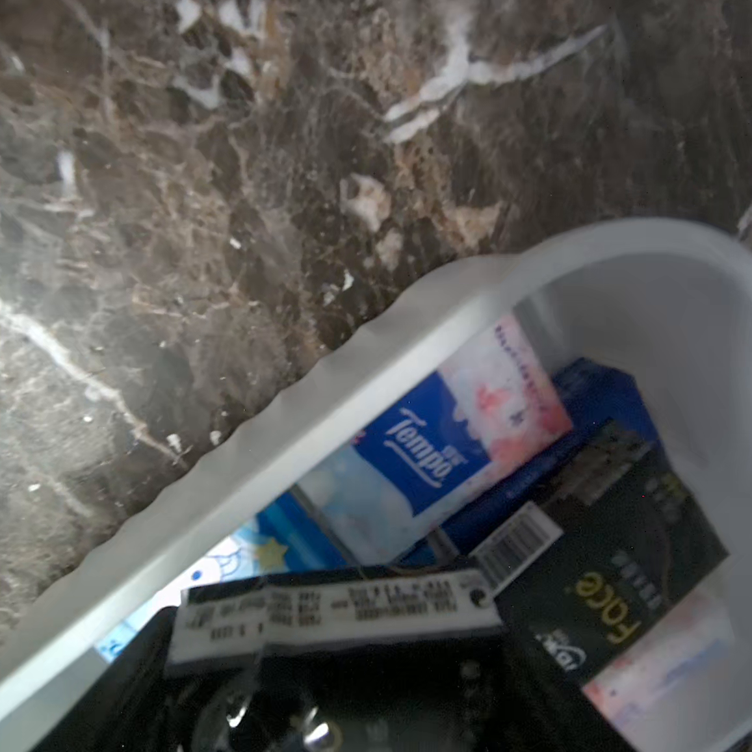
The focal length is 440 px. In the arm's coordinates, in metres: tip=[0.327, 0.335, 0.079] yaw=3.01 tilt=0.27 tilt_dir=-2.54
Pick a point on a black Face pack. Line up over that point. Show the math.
Black Face pack: pixel (615, 580)
Going straight down, the gripper lands at: (330, 623)
Offset right in the picture ~ 0.077 m
Offset up in the picture ~ -0.005 m (as if seen from straight overhead; perspective puts the point's pixel above the landing spot)
Picture right, in the arm's axes = (cos(yaw), sin(yaw)) = (cos(3.01), sin(3.01)) = (-0.991, 0.131)
Picture up, in the arm's axes = (-sin(yaw), cos(yaw)) = (-0.131, -0.991)
Move = offset right * picture right + offset up * picture up = 0.077 * (-0.991, 0.131) + (-0.005) * (-0.131, -0.991) = (-0.076, 0.015) m
Target = tip + move = (0.327, 0.335) + (-0.076, 0.015) = (0.251, 0.350) m
Length of the move = sqrt((-0.076)**2 + 0.015**2) = 0.077 m
Lined up before the move (within 0.02 m)? 0.077 >= 0.02, so no
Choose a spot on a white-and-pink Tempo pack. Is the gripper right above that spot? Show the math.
White-and-pink Tempo pack: pixel (440, 445)
Going straight down, the gripper lands at: (330, 623)
Offset right in the picture ~ 0.035 m
Offset up in the picture ~ 0.025 m
Picture right, in the arm's axes = (cos(yaw), sin(yaw)) = (cos(3.01), sin(3.01)) = (-0.991, 0.131)
Picture up, in the arm's axes = (-sin(yaw), cos(yaw)) = (-0.131, -0.991)
Move = offset right * picture right + offset up * picture up = 0.035 * (-0.991, 0.131) + 0.025 * (-0.131, -0.991) = (-0.038, -0.020) m
Target = tip + move = (0.327, 0.335) + (-0.038, -0.020) = (0.289, 0.315) m
Length of the move = sqrt((-0.038)**2 + (-0.020)**2) = 0.043 m
Lined up (within 0.02 m)? 0.043 >= 0.02, so no
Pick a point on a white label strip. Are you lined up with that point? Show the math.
White label strip: pixel (332, 614)
Going straight down, the gripper lands at: (330, 623)
Offset right in the picture ~ -0.002 m
Offset up in the picture ~ 0.012 m
Picture right, in the arm's axes = (cos(yaw), sin(yaw)) = (cos(3.01), sin(3.01)) = (-0.991, 0.131)
Picture up, in the arm's axes = (-sin(yaw), cos(yaw)) = (-0.131, -0.991)
Move = offset right * picture right + offset up * picture up = -0.002 * (-0.991, 0.131) + 0.012 * (-0.131, -0.991) = (0.000, -0.012) m
Target = tip + move = (0.327, 0.335) + (0.000, -0.012) = (0.327, 0.323) m
Length of the move = sqrt(0.000**2 + (-0.012)**2) = 0.012 m
Lined up (within 0.02 m)? 0.012 < 0.02, so yes
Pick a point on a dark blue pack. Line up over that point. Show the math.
Dark blue pack: pixel (595, 391)
Going straight down, the gripper lands at: (330, 623)
Offset right in the picture ~ 0.092 m
Offset up in the picture ~ 0.032 m
Picture right, in the arm's axes = (cos(yaw), sin(yaw)) = (cos(3.01), sin(3.01)) = (-0.991, 0.131)
Picture up, in the arm's axes = (-sin(yaw), cos(yaw)) = (-0.131, -0.991)
Move = offset right * picture right + offset up * picture up = 0.092 * (-0.991, 0.131) + 0.032 * (-0.131, -0.991) = (-0.095, -0.020) m
Target = tip + move = (0.327, 0.335) + (-0.095, -0.020) = (0.232, 0.315) m
Length of the move = sqrt((-0.095)**2 + (-0.020)**2) = 0.097 m
Lined up before the move (within 0.02 m)? 0.097 >= 0.02, so no
